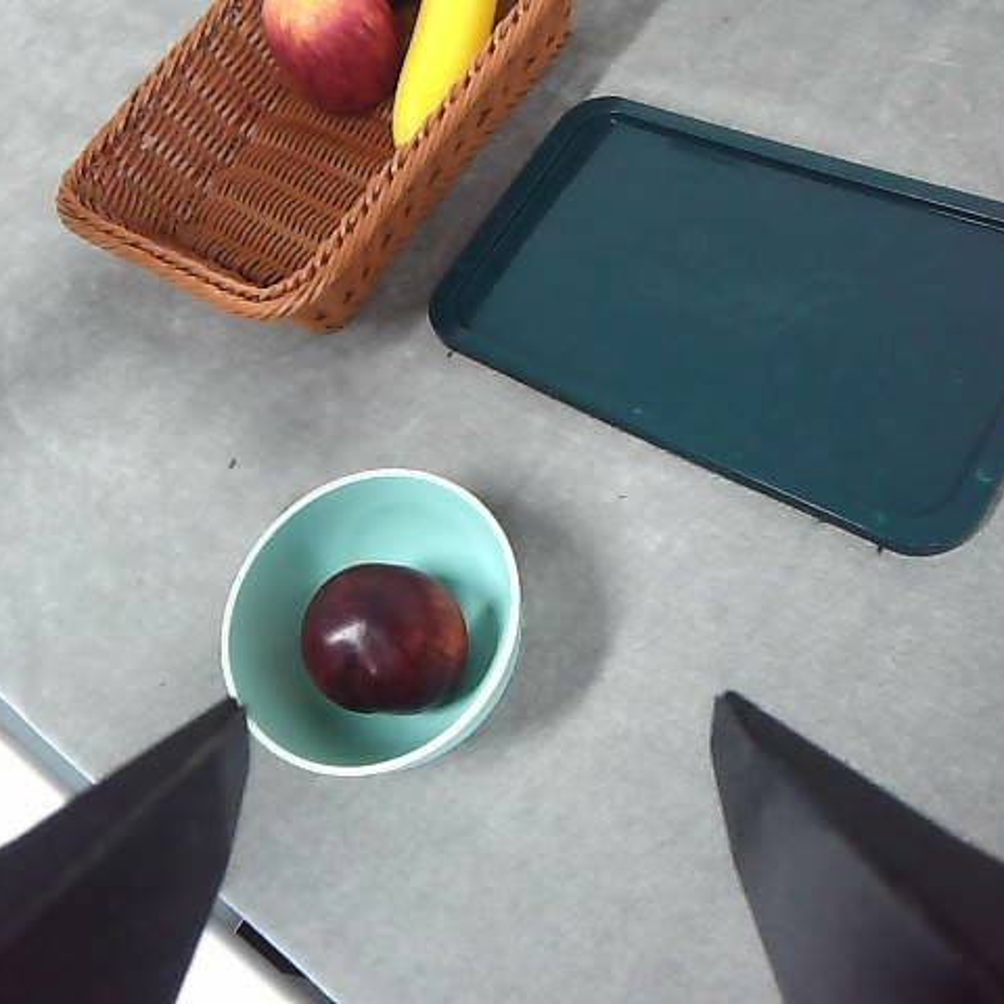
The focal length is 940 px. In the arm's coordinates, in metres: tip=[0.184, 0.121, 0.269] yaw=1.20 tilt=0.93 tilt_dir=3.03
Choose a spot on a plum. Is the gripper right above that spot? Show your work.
Plum: at (388, 639)
Going straight down, the gripper lands at: (699, 923)
Gap right in the image ≈ -0.095 m
Gap up in the image ≈ 0.090 m
Image right, in the arm's axes = (cos(yaw), sin(yaw)) = (cos(1.20), sin(1.20)) = (0.362, 0.932)
Image up, in the arm's axes = (-sin(yaw), cos(yaw)) = (-0.932, 0.362)
Move = gap right × image right + gap up × image up = -0.095 × (0.362, 0.932) + 0.090 × (-0.932, 0.362) = (-0.118, -0.056) m
Goal = tip + move = (0.184, 0.121) + (-0.118, -0.056) = (0.066, 0.065) m
Distance to move = √((-0.118)² + (-0.056)²) = 0.131 m
Lined up (within 0.02 m)? 0.131 ≥ 0.02, so no
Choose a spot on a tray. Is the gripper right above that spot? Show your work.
Tray: at (774, 314)
Going straight down, the gripper lands at: (699, 923)
Gap right in the image ≈ 0.060 m
Gap up in the image ≈ 0.243 m
Image right, in the arm's axes = (cos(yaw), sin(yaw)) = (cos(1.20), sin(1.20)) = (0.362, 0.932)
Image up, in the arm's axes = (-sin(yaw), cos(yaw)) = (-0.932, 0.362)
Move = gap right × image right + gap up × image up = 0.060 × (0.362, 0.932) + 0.243 × (-0.932, 0.362) = (-0.205, 0.144) m
Goal = tip + move = (0.184, 0.121) + (-0.205, 0.144) = (-0.021, 0.265) m
Distance to move = √((-0.205)² + 0.144²) = 0.251 m
Lined up (within 0.02 m)? 0.251 ≥ 0.02, so no
